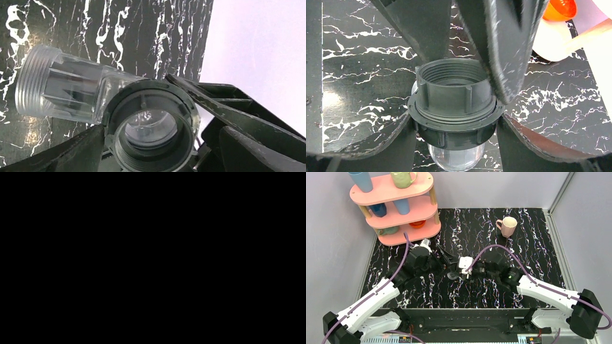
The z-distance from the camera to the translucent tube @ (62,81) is 6.5 inches.
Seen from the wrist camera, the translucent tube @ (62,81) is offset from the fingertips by 2.8 inches left.
